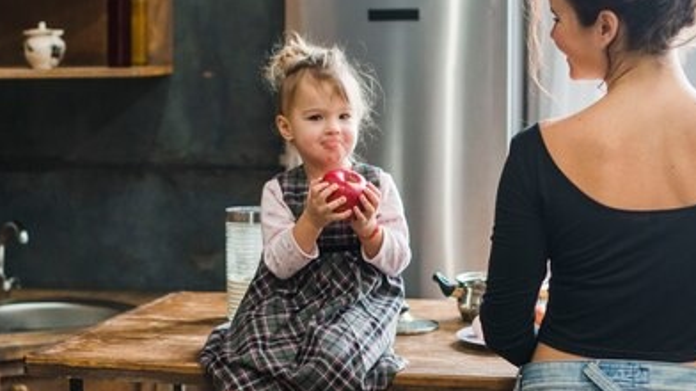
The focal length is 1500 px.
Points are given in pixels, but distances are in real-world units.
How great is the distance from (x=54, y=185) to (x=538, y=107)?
1374 mm

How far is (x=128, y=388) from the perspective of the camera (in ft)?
11.6

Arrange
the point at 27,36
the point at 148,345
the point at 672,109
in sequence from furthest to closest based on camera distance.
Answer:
the point at 27,36, the point at 148,345, the point at 672,109

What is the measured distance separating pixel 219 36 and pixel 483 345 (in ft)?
5.55

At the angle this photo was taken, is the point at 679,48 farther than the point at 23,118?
No

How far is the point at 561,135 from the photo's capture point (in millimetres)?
2072

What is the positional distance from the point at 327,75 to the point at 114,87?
165cm

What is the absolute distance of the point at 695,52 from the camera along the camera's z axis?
13.9ft

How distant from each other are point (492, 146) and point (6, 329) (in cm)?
132

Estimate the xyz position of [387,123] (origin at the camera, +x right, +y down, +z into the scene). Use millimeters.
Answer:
(104, -187, 3897)

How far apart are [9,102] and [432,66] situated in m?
1.23

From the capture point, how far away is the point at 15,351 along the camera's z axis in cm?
334

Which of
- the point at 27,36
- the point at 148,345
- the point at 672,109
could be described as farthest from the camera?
the point at 27,36

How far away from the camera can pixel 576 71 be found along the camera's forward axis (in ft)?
6.97

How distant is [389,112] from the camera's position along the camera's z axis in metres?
3.90

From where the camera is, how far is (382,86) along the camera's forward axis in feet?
12.8

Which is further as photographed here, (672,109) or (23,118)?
(23,118)

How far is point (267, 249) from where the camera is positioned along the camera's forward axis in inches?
103

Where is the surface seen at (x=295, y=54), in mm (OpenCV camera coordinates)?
(-94, -254, 2691)

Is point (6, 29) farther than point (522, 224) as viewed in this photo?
Yes

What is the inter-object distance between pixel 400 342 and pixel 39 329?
1.16 m

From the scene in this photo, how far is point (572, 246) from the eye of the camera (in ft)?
6.80

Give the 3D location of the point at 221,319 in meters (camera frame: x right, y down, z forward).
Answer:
(-0.25, 0.24, 2.95)
